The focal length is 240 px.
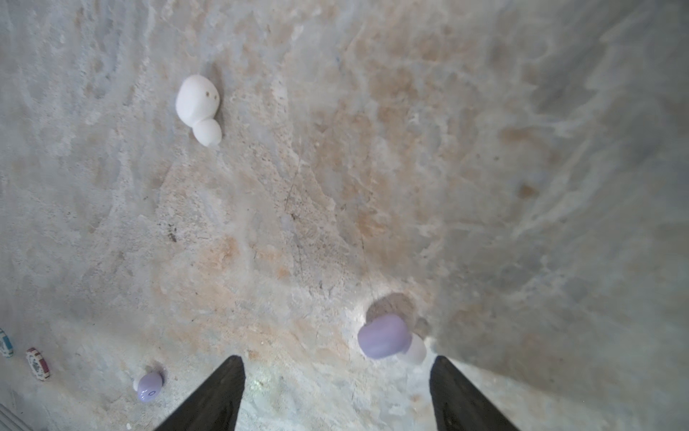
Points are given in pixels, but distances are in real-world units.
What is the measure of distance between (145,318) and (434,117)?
8.80 inches

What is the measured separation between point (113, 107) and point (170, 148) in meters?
0.05

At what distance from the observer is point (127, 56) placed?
13.1cm

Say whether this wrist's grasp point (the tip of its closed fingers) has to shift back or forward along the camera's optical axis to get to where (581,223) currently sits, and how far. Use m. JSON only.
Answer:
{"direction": "back", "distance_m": 0.018}

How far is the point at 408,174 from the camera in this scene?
92mm

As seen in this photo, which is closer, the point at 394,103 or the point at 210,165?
the point at 394,103

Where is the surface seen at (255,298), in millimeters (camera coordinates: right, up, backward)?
(-43, -34, -136)

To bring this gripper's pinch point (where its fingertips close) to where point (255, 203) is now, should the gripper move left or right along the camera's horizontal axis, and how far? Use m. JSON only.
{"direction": "left", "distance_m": 0.037}

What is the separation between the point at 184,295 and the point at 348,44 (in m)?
0.16

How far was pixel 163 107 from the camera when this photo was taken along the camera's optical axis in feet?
0.43

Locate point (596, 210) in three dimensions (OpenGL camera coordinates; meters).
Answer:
(0.082, 0.007, -0.075)

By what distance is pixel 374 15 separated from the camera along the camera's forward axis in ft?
0.28

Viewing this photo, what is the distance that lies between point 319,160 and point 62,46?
0.18 m

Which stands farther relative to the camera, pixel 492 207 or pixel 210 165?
pixel 210 165

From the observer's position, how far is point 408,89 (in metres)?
0.09

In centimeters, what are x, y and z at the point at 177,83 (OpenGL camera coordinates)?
(-7.9, 7.1, -12.3)

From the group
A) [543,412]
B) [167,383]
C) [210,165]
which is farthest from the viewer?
[167,383]

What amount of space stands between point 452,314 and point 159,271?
0.18 metres

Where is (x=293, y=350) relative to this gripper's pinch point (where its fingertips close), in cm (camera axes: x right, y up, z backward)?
(-2.0, -1.0, -3.9)

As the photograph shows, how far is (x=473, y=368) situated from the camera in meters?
0.10

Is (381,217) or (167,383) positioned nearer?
(381,217)

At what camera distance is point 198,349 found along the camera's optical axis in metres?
0.17

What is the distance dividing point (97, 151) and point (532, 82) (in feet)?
0.76

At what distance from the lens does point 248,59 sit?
10.6cm

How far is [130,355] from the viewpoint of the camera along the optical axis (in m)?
0.20

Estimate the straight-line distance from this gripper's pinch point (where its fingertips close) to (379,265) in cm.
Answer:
4.4

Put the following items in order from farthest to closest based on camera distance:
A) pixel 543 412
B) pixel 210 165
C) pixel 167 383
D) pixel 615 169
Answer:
pixel 167 383
pixel 210 165
pixel 543 412
pixel 615 169
